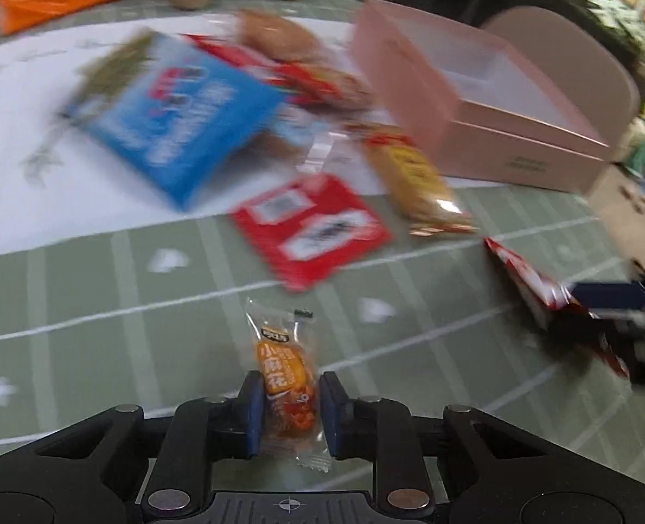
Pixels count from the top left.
- The open pink box at column 476, row 88 is how far from the camera? Tell me briefly.
- It's about 41.9 cm away.
- Give an estimate of the distance between the small orange candy packet at column 283, row 376 and the yellow cracker packet at column 417, row 180. Tell me briefly.
- I get 15.3 cm.
- How far into the scene is the yellow cracker packet at column 417, row 180, counting from the camera? Tell me briefly.
- Depth: 23.6 cm.
- Measured from the camera, is the blue snack bag at column 184, row 115 farther than the green checked table at column 69, row 305?
- yes
- distance camera the surface at column 25, row 145
Tell me briefly.
- About 20.2 cm.
- Of the small orange candy packet at column 283, row 376 and the flat red packet at column 314, row 229, which has the smaller depth? Tell me briefly.
- It's the small orange candy packet.
- From the camera's point of view, is the surface at column 542, row 76 or the surface at column 207, row 222 farther away? Tell me briefly.
- It would be the surface at column 542, row 76.
